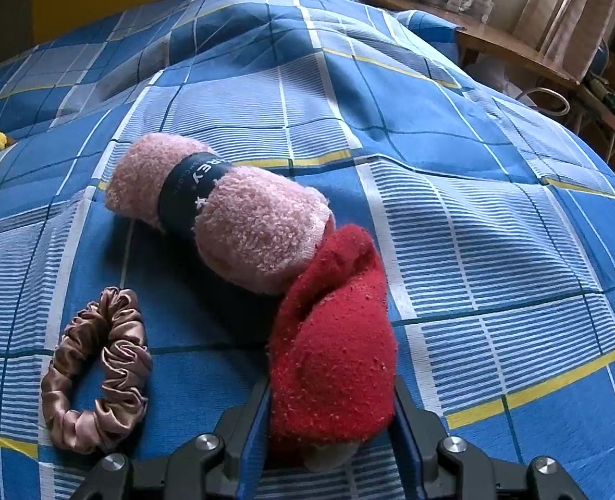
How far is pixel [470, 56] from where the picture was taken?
62.3 centimeters.
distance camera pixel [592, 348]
13.0 centimeters.
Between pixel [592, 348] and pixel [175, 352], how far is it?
22.9 centimeters.
